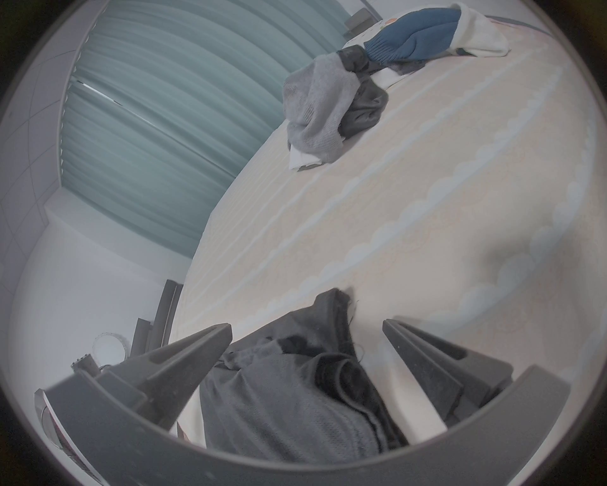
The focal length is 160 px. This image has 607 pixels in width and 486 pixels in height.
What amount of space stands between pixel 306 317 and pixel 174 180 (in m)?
1.91

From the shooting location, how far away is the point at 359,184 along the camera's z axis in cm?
16.8

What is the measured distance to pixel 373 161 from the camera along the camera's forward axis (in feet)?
0.54

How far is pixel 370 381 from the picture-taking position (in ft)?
0.27

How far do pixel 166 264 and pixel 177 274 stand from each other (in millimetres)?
231

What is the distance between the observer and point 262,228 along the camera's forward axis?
0.31 meters

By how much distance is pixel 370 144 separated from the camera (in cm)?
18.1

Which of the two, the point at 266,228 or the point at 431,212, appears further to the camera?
the point at 266,228

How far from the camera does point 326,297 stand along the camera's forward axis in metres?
0.11

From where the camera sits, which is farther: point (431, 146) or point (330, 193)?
point (330, 193)

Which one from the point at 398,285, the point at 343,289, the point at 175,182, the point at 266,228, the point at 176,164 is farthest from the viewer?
the point at 175,182

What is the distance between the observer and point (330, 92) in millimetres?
170

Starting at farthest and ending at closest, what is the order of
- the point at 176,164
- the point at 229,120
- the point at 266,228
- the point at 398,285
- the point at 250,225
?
the point at 176,164
the point at 229,120
the point at 250,225
the point at 266,228
the point at 398,285

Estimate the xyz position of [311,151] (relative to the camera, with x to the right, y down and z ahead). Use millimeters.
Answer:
(12, -133, 220)

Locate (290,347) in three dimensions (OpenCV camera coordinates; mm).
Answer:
(-11, 86, 122)

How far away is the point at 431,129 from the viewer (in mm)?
121

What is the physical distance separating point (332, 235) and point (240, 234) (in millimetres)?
294

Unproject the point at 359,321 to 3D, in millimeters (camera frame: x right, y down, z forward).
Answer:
(41, 56, 109)

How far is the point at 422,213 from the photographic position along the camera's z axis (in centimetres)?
10.6

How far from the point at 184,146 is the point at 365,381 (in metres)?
1.78

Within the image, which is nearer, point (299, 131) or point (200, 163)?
point (299, 131)

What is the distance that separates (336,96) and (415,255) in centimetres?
22.0

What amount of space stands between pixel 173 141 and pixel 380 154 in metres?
1.72
